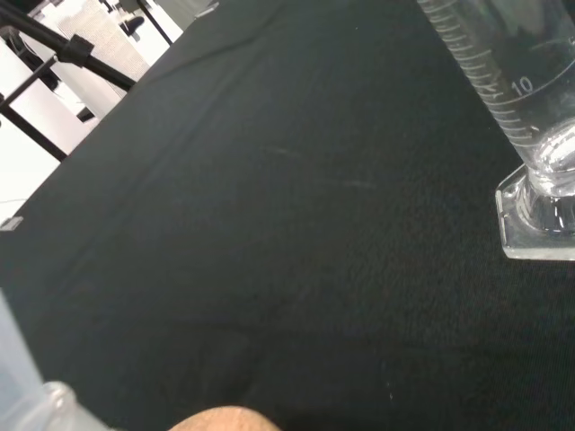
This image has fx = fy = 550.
Measure the straight-line distance from the spot at (340,365) to the spot at (468,353). Give it in centimetres. A rough figure will do.
5 centimetres

Calculate the distance from the spot at (530,293) to the spot at (460,360). Give it in centimetres. A rough figure will do.
3 centimetres

Report the depth value at the spot at (293,243). Give it in centimetres. A rough figure will do.
29 centimetres

Estimate the camera's range to the spot at (340,365). Give it in centimetres. A rough figure will do.
22 centimetres

What's the depth to the spot at (322,363), in centimetres? A rough figure will do.
22 centimetres

